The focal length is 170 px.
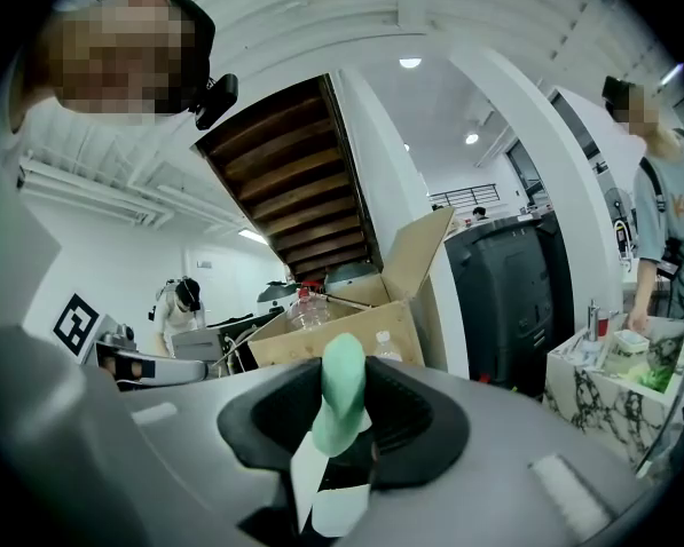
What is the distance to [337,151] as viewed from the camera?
4.806ft

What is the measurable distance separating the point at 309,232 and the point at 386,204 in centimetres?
131.7

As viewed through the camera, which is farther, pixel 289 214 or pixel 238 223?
pixel 238 223

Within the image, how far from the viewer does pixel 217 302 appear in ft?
8.400

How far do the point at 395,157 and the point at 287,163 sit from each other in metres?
1.298

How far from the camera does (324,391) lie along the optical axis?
0.098 meters

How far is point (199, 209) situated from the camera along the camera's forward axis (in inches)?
73.86

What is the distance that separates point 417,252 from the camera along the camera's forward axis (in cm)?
50.0

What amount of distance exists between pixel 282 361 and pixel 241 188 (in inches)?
74.85

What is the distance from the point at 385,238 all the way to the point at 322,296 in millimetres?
1007

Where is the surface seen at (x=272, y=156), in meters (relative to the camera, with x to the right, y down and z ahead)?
(-0.656, -1.100, 1.381)

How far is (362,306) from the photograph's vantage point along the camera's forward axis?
2.230 feet

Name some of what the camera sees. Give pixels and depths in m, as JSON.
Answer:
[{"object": "soap", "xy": [340, 389], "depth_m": 0.095}]

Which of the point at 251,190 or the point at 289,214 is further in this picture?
the point at 289,214

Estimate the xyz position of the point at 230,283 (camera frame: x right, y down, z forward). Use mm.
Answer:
(-2097, 185, 2957)

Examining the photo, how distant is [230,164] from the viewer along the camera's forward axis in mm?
1410

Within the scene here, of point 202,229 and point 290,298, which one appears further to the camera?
point 202,229

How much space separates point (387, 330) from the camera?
419 millimetres
